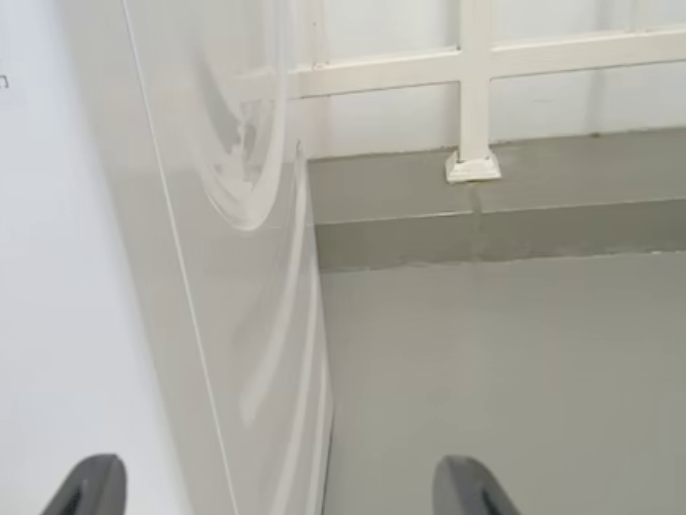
1. What distance separates the white railing at pixel [667, 35] from the camera? Roughly is fine. Reply in plain English.
Around 117 centimeters.
2. Of point [159, 267] and point [346, 205], which has the smaller depth? Reply in plain English.
Point [159, 267], it seems.
3. depth of point [637, 64]
Roughly is fine. Reply in plain English.
Its depth is about 119 centimeters.
4. Is point [461, 127] nearer than 180 centimeters to the camera or not?
yes
5. Of point [141, 316] and point [634, 87], which one is farther from the camera? Reply in plain English.
Point [634, 87] is further away.
6. How far off is point [312, 53] from whoever took this picture? Roughly is fine. Reply in plain English.
Roughly 123 centimeters.
7. Give the 3D distance separating point [461, 127] and the white railing at pixel [667, 35]. Roughly is fine. Reply in plain English.
The distance is about 29 centimeters.
